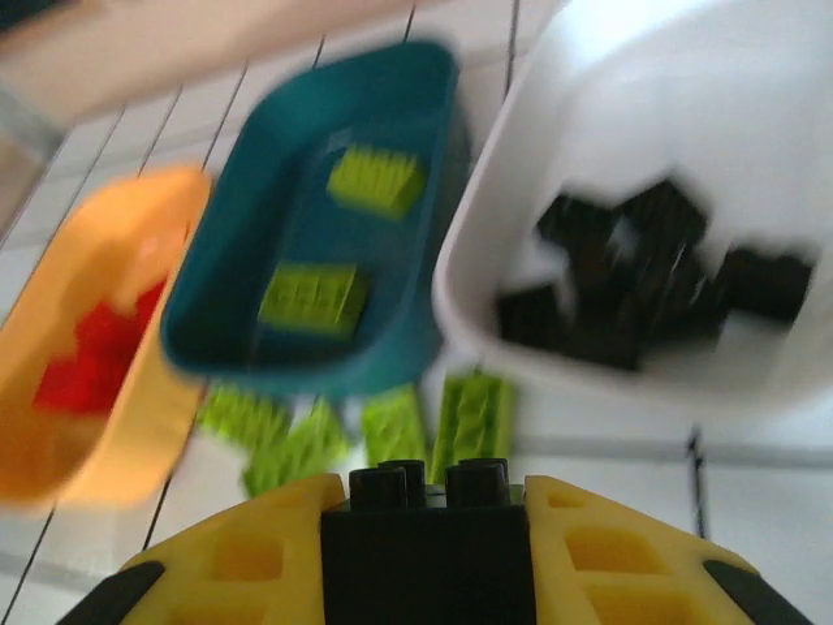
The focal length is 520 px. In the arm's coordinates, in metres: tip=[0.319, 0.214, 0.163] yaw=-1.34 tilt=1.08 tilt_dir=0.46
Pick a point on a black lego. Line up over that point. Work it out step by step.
Black lego: at (426, 567)
Going straight down, the gripper lands at: (427, 507)
Offset right in the picture ~ 0.009 m
Offset up in the picture ~ -0.013 m
Picture right, in the arm's axes = (cos(yaw), sin(yaw)) = (cos(-1.34), sin(-1.34)) = (0.229, -0.973)
Picture up, in the arm's axes = (-sin(yaw), cos(yaw)) = (0.973, 0.229)
Move = offset right * picture right + offset up * picture up = 0.009 * (0.229, -0.973) + (-0.013) * (0.973, 0.229) = (-0.011, -0.012) m
Goal = tip + move = (0.319, 0.214) + (-0.011, -0.012) = (0.308, 0.202) m
Distance to move = sqrt((-0.011)**2 + (-0.012)**2) = 0.016 m
Lined up before the move (within 0.02 m)? 0.016 < 0.02, so yes
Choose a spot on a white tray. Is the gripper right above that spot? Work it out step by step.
White tray: at (625, 130)
Going straight down, the gripper lands at: (427, 507)
Offset right in the picture ~ 0.074 m
Offset up in the picture ~ 0.239 m
Picture right, in the arm's axes = (cos(yaw), sin(yaw)) = (cos(-1.34), sin(-1.34)) = (0.229, -0.973)
Picture up, in the arm's axes = (-sin(yaw), cos(yaw)) = (0.973, 0.229)
Move = offset right * picture right + offset up * picture up = 0.074 * (0.229, -0.973) + 0.239 * (0.973, 0.229) = (0.249, -0.017) m
Goal = tip + move = (0.319, 0.214) + (0.249, -0.017) = (0.568, 0.197) m
Distance to move = sqrt(0.249**2 + (-0.017)**2) = 0.250 m
Lined up (within 0.02 m)? 0.250 >= 0.02, so no
